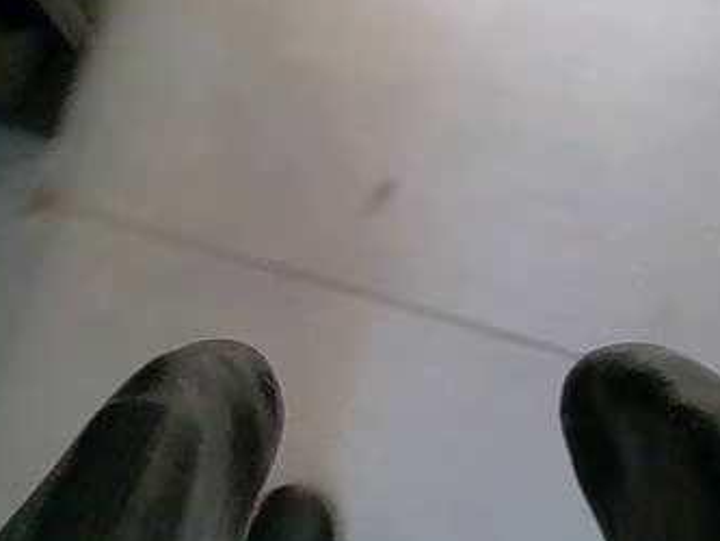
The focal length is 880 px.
(1) I need the actual distance from the spot at pixel (x=424, y=526) to the spot at pixel (x=595, y=280), not the on-screen one. Use inches. Roughly is fine.
Solution: Approximately 9 inches.
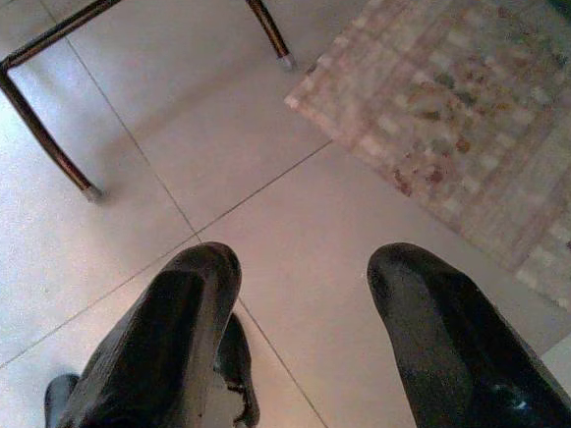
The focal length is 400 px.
(2) I need the actual distance from the spot at pixel (x=69, y=375) to the spot at pixel (x=2, y=400), not the on-screen one. Use inches. Roughly is fine.
Solution: Approximately 5 inches.
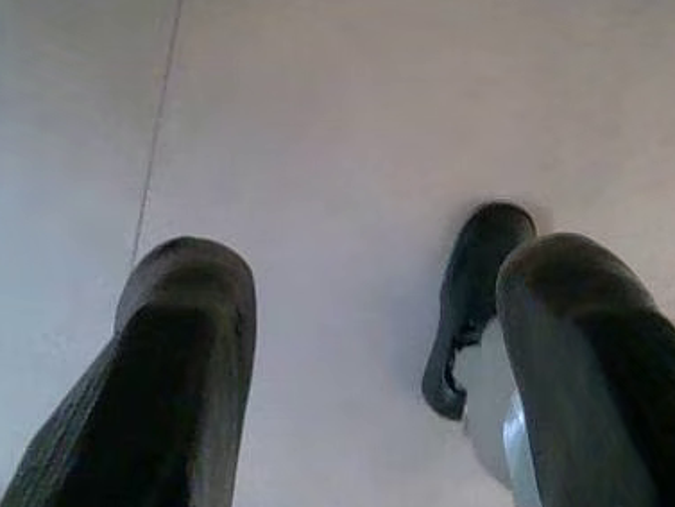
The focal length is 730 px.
(3) I need the actual distance from the spot at pixel (x=205, y=113) to the spot at pixel (x=437, y=393), not the on-screen one. Use inches. Roughly is fine.
Solution: Approximately 13 inches.
